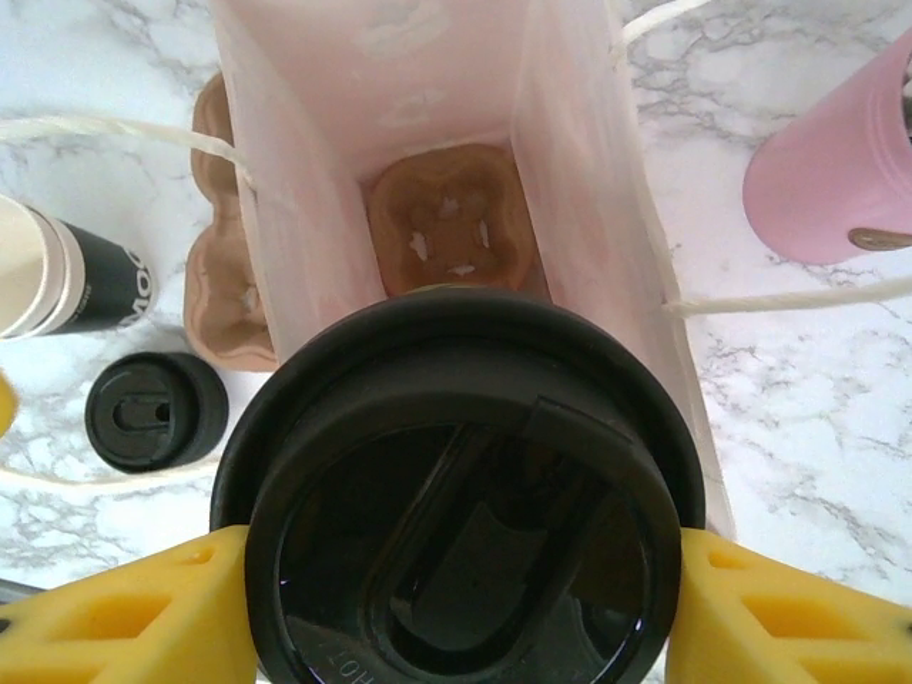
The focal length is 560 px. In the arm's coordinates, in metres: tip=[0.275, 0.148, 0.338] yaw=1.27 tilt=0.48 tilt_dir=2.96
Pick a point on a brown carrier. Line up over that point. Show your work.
Brown carrier: pixel (448, 230)
Where the gripper would land: (459, 563)
Error right in the picture ≈ -0.030 m
Error up in the picture ≈ 0.137 m
Picture right, in the arm's axes = (cos(yaw), sin(yaw)) = (cos(1.27), sin(1.27)) = (0.296, 0.955)
Picture up, in the arm's axes = (-sin(yaw), cos(yaw)) = (-0.955, 0.296)
Move = error right · picture right + error up · picture up = -0.030 · (0.296, 0.955) + 0.137 · (-0.955, 0.296) = (-0.140, 0.012) m
New position = tip + move = (0.275, 0.148) + (-0.140, 0.012) = (0.135, 0.160) m
Length of the move = √((-0.140)² + 0.012²) = 0.141 m
Lined up before moving (within 0.02 m)? 0.141 ≥ 0.02, so no
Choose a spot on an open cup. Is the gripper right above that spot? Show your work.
Open cup: pixel (57, 285)
Where the gripper would land: (459, 563)
Error right in the picture ≈ -0.250 m
Error up in the picture ≈ 0.081 m
Picture right, in the arm's axes = (cos(yaw), sin(yaw)) = (cos(1.27), sin(1.27)) = (0.296, 0.955)
Picture up, in the arm's axes = (-sin(yaw), cos(yaw)) = (-0.955, 0.296)
Move = error right · picture right + error up · picture up = -0.250 · (0.296, 0.955) + 0.081 · (-0.955, 0.296) = (-0.151, -0.215) m
New position = tip + move = (0.275, 0.148) + (-0.151, -0.215) = (0.124, -0.067) m
Length of the move = √((-0.151)² + (-0.215)²) = 0.263 m
Lined up (within 0.02 m)? 0.263 ≥ 0.02, so no
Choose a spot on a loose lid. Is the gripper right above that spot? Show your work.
Loose lid: pixel (156, 409)
Where the gripper would land: (459, 563)
Error right in the picture ≈ -0.232 m
Error up in the picture ≈ 0.005 m
Picture right, in the arm's axes = (cos(yaw), sin(yaw)) = (cos(1.27), sin(1.27)) = (0.296, 0.955)
Picture up, in the arm's axes = (-sin(yaw), cos(yaw)) = (-0.955, 0.296)
Move = error right · picture right + error up · picture up = -0.232 · (0.296, 0.955) + 0.005 · (-0.955, 0.296) = (-0.073, -0.220) m
New position = tip + move = (0.275, 0.148) + (-0.073, -0.220) = (0.202, -0.072) m
Length of the move = √((-0.073)² + (-0.220)²) = 0.232 m
Lined up (within 0.02 m)? 0.232 ≥ 0.02, so no
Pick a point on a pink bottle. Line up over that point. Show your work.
Pink bottle: pixel (842, 170)
Where the gripper would land: (459, 563)
Error right in the picture ≈ 0.191 m
Error up in the picture ≈ 0.142 m
Picture right, in the arm's axes = (cos(yaw), sin(yaw)) = (cos(1.27), sin(1.27)) = (0.296, 0.955)
Picture up, in the arm's axes = (-sin(yaw), cos(yaw)) = (-0.955, 0.296)
Move = error right · picture right + error up · picture up = 0.191 · (0.296, 0.955) + 0.142 · (-0.955, 0.296) = (-0.079, 0.224) m
New position = tip + move = (0.275, 0.148) + (-0.079, 0.224) = (0.196, 0.372) m
Length of the move = √((-0.079)² + 0.224²) = 0.238 m
Lined up before moving (within 0.02 m)? 0.238 ≥ 0.02, so no
